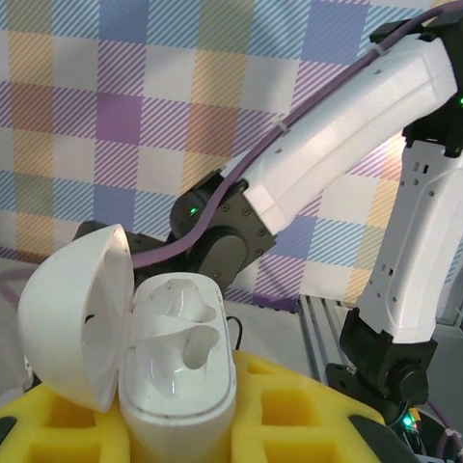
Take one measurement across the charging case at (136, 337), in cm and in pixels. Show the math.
Actual span: about 3.9 cm
Edges: (37, 269), (234, 406)
Span in pixels = sqrt((234 - 37)^2 + (406 - 269)^2) = 240 px
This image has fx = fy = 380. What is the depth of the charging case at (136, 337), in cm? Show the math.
Distance from the camera = focal length * actual span / span in pixels = 380 * 3.9 / 240 = 6.2 cm
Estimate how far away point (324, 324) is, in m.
0.665
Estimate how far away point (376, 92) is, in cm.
27.3
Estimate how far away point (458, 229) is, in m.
0.345
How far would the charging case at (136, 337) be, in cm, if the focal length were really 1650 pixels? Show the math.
Distance from the camera = focal length * actual span / span in pixels = 1650 * 3.9 / 240 = 26.8 cm
